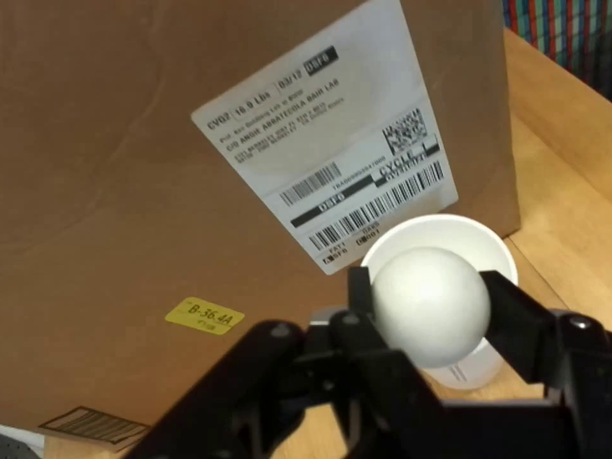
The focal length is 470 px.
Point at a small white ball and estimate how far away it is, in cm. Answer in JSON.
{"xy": [429, 289], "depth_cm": 14.4}
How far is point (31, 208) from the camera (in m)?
0.20
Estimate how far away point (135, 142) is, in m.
0.19
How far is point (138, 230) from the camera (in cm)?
22.5
